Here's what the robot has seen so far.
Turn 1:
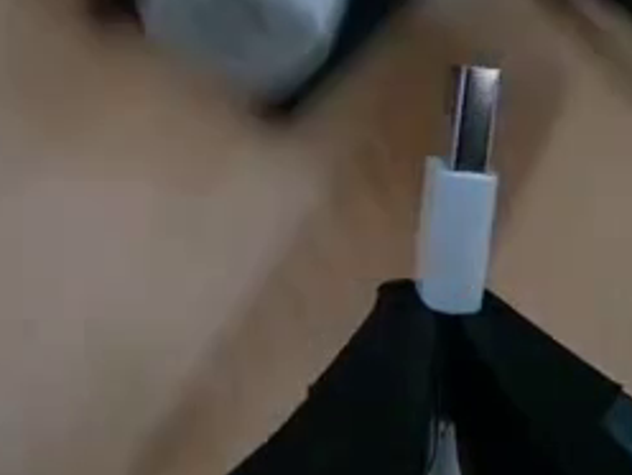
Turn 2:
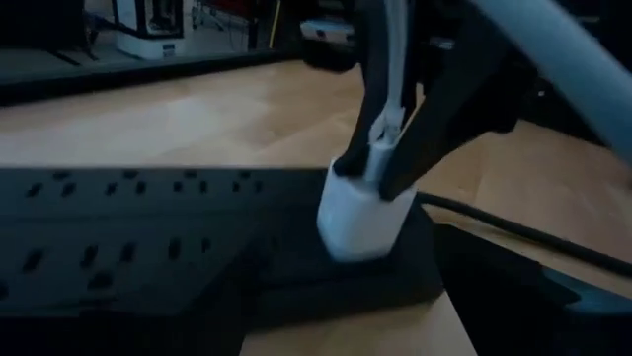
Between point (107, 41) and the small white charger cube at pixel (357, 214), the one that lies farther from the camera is point (107, 41).
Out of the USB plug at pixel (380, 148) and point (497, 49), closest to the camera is point (497, 49).
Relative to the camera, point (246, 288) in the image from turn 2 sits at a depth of 8.7 centimeters.
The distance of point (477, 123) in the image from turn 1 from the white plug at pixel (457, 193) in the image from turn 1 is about 0.9 centimeters.
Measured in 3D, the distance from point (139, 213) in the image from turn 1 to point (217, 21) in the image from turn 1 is 4.3 centimeters.
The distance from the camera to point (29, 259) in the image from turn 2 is 13.2 centimeters.
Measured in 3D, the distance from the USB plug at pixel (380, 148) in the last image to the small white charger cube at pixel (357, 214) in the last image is 3.4 centimeters.
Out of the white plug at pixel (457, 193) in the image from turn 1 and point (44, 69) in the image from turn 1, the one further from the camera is point (44, 69) in the image from turn 1.
